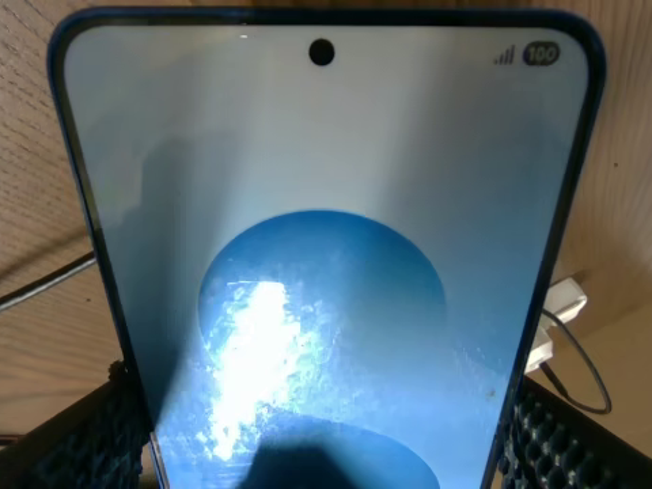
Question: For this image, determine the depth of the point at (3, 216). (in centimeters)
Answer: The point at (3, 216) sits about 15.1 cm away.

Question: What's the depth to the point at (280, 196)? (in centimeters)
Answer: Roughly 6.8 cm.

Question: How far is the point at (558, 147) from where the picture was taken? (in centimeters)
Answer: I'd estimate 6.3 cm.

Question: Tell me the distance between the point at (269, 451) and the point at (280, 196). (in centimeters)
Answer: About 5.7 cm.

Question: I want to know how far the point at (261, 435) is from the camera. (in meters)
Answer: Approximately 0.091 m.

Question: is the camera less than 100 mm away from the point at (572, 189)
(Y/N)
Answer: Y.

